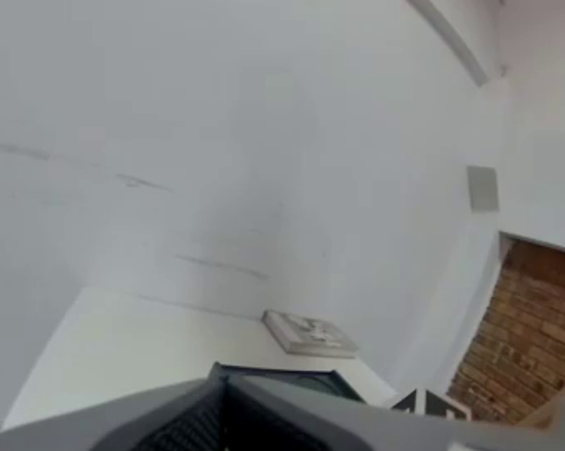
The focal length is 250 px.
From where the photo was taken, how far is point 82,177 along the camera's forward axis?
0.44 metres

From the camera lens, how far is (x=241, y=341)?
0.55 metres

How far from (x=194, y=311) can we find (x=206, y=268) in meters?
0.12

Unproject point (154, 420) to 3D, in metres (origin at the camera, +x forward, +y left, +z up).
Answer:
(0.051, 0.033, -0.055)

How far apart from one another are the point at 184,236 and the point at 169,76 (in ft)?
1.26

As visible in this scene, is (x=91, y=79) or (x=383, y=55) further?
(x=383, y=55)

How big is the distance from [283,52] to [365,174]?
1.399 feet

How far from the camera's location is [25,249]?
1.261 feet

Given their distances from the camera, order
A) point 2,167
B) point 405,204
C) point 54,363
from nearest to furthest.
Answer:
point 54,363 < point 2,167 < point 405,204

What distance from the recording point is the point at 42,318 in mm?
409

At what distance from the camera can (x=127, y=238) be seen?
1.663 ft

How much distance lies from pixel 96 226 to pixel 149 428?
571 mm

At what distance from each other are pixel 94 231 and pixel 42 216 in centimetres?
12.9

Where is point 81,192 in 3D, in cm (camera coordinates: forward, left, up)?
(44.2, 43.4, 8.6)

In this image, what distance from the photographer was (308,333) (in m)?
0.67

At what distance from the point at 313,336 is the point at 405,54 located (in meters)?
1.02

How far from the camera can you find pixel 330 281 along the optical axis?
81.1 centimetres

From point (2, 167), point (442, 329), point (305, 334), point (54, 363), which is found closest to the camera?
point (54, 363)

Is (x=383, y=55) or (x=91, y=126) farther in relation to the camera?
(x=383, y=55)

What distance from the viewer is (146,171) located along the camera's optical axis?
20.11 inches

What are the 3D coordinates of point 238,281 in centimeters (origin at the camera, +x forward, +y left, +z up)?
(65.8, 11.6, -15.0)

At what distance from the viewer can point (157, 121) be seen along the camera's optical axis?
0.51m

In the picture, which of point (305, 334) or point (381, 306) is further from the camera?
point (381, 306)
